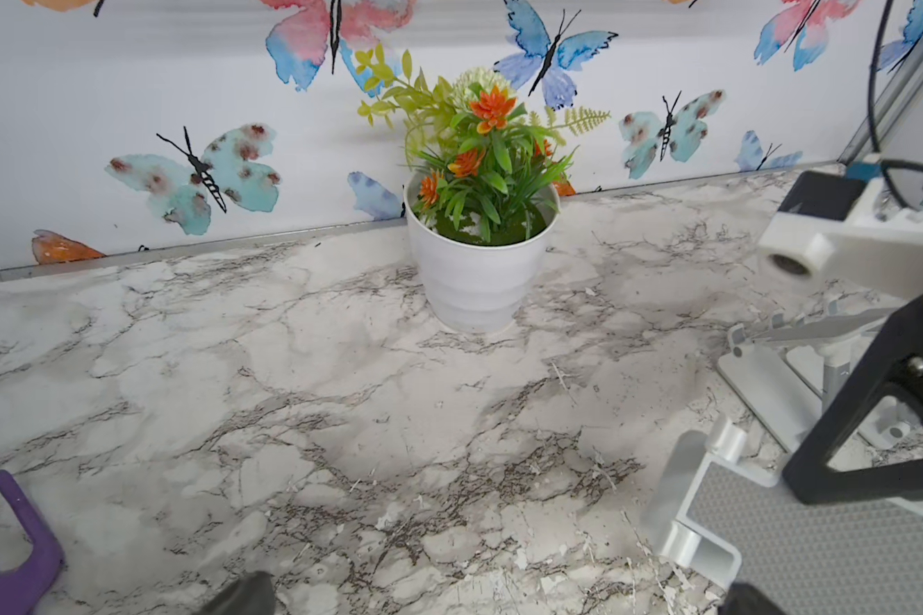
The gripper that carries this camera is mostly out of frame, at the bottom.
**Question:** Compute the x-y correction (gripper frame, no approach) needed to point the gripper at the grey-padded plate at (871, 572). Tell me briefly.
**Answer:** Move 137 mm right and 57 mm down.

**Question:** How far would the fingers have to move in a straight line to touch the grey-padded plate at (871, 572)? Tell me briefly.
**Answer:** The grey-padded plate is 157 mm away.

